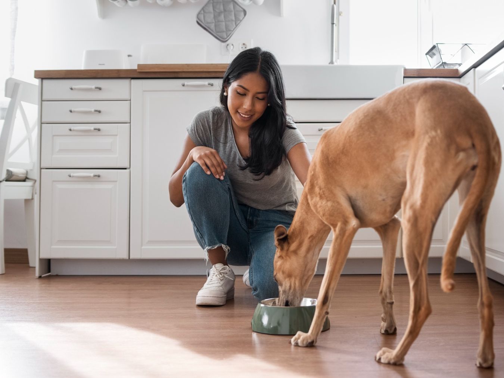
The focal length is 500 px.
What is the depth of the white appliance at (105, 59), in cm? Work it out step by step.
Opposite edges: (83, 59), (127, 59)
Physical span ≈ 27.9 cm
Apparent span = 127 − 83 = 44 px
Distance = focal length × physical span / apparent span = 500 × 27.9 / 44 = 317.0 cm
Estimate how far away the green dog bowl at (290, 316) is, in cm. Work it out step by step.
Opposite edges: (251, 319), (329, 318)
Physical span ≈ 22.6 cm
Apparent span = √((329 − 251)² + (319 − 318)²) = 78 px
Distance = focal length × physical span / apparent span = 500 × 22.6 / 78 = 144.9 cm
